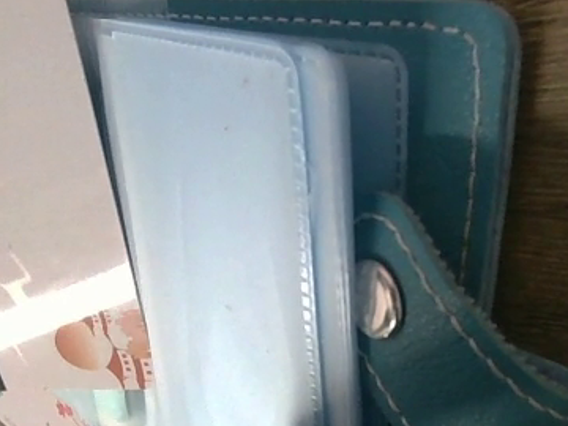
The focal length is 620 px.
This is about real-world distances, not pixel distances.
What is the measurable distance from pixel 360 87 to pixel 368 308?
2.6cm

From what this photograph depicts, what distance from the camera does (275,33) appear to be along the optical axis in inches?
3.28

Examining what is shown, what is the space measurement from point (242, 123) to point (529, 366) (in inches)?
1.78

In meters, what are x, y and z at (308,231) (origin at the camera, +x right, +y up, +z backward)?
(0.003, -0.002, -0.074)

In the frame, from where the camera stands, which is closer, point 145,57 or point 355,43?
point 355,43

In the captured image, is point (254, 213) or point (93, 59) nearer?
point (254, 213)

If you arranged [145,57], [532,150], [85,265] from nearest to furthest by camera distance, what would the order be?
[532,150] < [145,57] < [85,265]

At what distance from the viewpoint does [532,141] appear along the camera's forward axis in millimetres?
68

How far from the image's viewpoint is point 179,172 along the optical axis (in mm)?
96

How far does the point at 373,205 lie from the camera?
0.072 meters

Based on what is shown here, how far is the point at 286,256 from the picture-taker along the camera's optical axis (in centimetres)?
7.9

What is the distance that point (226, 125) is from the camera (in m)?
0.083

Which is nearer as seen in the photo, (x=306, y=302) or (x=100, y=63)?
(x=306, y=302)

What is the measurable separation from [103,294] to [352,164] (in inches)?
2.78

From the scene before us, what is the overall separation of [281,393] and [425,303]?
0.098 feet

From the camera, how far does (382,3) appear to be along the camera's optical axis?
73 millimetres

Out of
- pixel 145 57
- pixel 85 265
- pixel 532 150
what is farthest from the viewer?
pixel 85 265

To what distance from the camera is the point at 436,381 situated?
69 mm

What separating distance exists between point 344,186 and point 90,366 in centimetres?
8.5

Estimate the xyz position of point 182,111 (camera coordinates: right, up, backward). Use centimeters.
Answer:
(-1.4, 1.4, -9.1)

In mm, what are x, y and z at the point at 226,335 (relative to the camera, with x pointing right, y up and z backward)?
(-9, -19, -97)

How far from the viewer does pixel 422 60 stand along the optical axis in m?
0.071
